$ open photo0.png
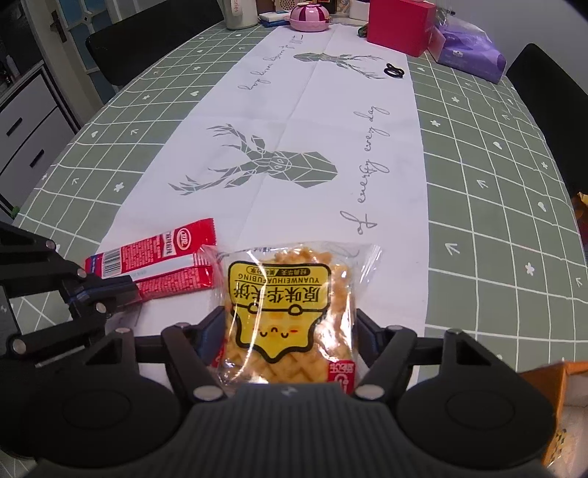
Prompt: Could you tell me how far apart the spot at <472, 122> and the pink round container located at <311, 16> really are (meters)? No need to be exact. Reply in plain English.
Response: Measured point to point, the spot at <472, 122> and the pink round container located at <311, 16> are 0.40m apart.

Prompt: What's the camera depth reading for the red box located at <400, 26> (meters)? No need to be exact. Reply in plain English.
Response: The red box located at <400, 26> sits 0.36m from the camera.

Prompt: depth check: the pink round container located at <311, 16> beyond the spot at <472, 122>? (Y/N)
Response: Y

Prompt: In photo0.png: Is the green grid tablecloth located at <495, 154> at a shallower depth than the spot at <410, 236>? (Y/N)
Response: N

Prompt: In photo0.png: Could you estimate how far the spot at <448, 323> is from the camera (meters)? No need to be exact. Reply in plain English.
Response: The camera sees the spot at <448, 323> at a depth of 0.18m.

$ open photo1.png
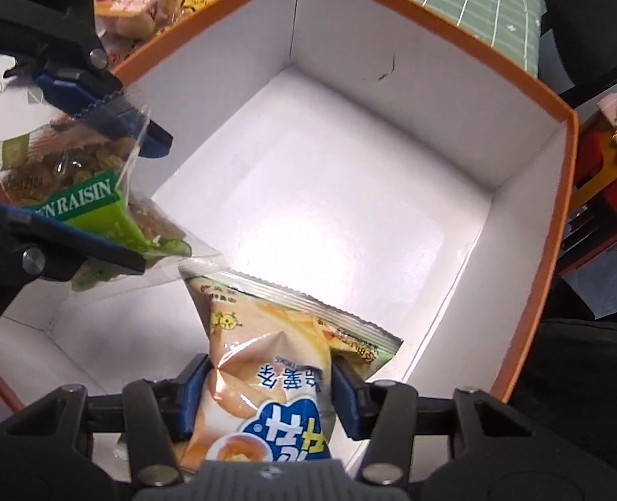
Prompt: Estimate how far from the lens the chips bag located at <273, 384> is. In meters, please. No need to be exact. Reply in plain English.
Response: The distance between the lens and the chips bag located at <273, 384> is 0.11m.

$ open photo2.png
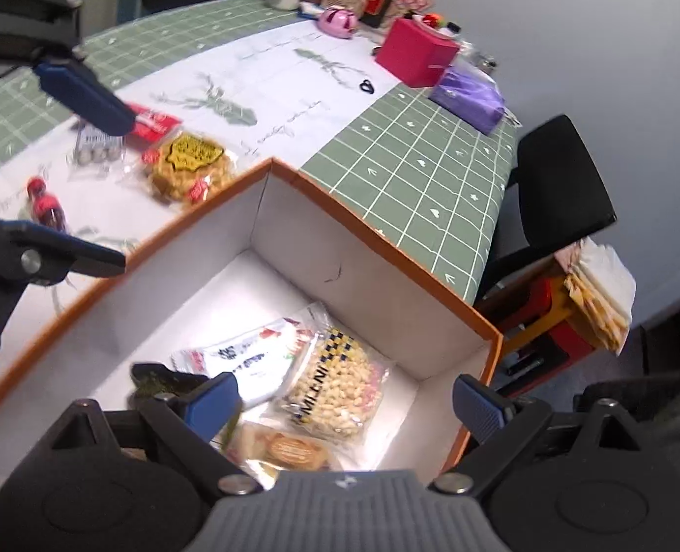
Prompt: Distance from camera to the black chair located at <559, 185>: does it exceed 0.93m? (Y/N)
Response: N

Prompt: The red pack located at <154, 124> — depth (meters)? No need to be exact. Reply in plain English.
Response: The red pack located at <154, 124> sits 0.35m from the camera.

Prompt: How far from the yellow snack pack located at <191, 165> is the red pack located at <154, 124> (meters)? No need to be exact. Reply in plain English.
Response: Taking depth into account, the red pack located at <154, 124> and the yellow snack pack located at <191, 165> are 0.09m apart.

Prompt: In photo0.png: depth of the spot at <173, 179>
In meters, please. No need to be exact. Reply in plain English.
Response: Along the camera's viewing axis, the spot at <173, 179> is 0.26m out.

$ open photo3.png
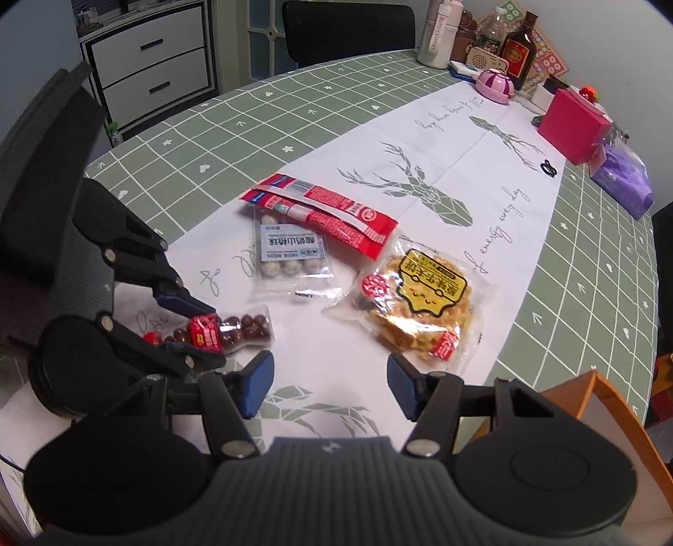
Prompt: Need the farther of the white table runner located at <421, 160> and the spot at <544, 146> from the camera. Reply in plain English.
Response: Of the white table runner located at <421, 160> and the spot at <544, 146>, the one farther from the camera is the spot at <544, 146>.

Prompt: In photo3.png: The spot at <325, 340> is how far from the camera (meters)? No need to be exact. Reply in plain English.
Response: Measured from the camera, the spot at <325, 340> is 0.24m away.

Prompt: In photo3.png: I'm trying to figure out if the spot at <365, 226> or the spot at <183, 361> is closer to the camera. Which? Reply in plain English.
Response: Between the spot at <365, 226> and the spot at <183, 361>, the one closer to the camera is the spot at <183, 361>.

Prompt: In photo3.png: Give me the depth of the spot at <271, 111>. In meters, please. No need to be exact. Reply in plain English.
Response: The photo places the spot at <271, 111> at a depth of 0.41m.

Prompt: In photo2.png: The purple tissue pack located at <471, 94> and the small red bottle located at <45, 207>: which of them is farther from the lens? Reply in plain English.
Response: Depth comparison of the purple tissue pack located at <471, 94> and the small red bottle located at <45, 207>: the farther is the purple tissue pack.

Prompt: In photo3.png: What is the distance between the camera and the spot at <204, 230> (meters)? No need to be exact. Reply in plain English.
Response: Looking through the camera, the spot at <204, 230> is about 0.28m away.

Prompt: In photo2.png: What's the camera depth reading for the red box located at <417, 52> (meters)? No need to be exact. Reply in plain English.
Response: By my estimate, the red box located at <417, 52> is 0.63m from the camera.

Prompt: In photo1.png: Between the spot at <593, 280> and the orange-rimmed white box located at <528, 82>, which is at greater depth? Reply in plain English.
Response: Of the spot at <593, 280> and the orange-rimmed white box located at <528, 82>, the one sitting further away is the spot at <593, 280>.

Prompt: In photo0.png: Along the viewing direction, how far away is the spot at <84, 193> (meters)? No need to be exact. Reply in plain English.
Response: Relative to the camera, the spot at <84, 193> sits at a depth of 0.26m.

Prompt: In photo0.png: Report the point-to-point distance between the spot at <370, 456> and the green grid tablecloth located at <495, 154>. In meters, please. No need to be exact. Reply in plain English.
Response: Between the spot at <370, 456> and the green grid tablecloth located at <495, 154>, the distance is 0.37m.

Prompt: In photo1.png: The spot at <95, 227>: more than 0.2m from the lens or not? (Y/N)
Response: N

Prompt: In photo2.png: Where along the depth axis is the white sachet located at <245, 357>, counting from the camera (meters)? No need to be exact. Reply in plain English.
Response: Along the camera's viewing axis, the white sachet located at <245, 357> is 0.28m out.

